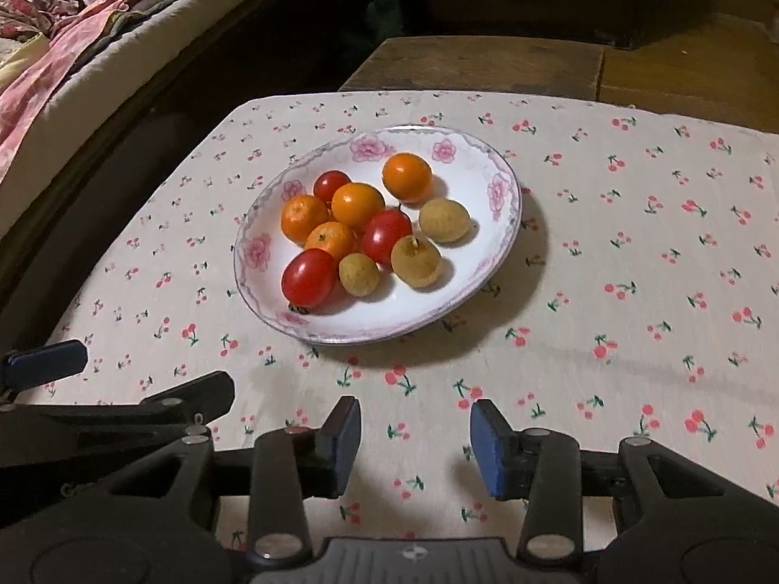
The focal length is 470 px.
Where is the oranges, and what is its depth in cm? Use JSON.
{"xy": [357, 206], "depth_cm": 29.3}
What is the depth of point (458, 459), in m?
0.221
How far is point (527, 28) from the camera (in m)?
0.921
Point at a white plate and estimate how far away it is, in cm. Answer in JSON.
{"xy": [497, 243], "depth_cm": 25.4}
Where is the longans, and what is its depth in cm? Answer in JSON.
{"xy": [416, 262], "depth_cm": 25.9}
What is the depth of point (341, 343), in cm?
23.0
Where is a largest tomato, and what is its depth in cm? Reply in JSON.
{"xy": [308, 277], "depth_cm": 26.2}
